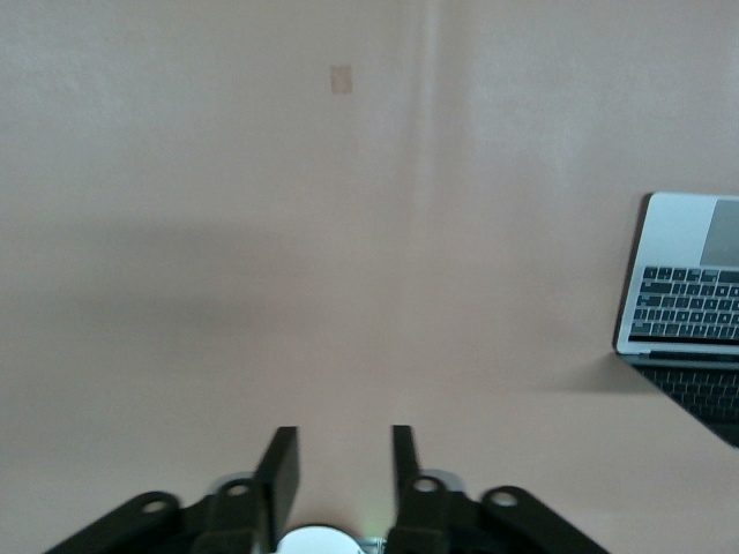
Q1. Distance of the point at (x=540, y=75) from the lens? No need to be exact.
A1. Its depth is about 498 millimetres.

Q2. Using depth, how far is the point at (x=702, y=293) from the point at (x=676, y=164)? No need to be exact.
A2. approx 173 millimetres

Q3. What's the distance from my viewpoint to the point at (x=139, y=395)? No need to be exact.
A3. I'd estimate 592 millimetres.

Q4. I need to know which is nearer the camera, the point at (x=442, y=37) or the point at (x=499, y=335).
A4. I'd say the point at (x=442, y=37).

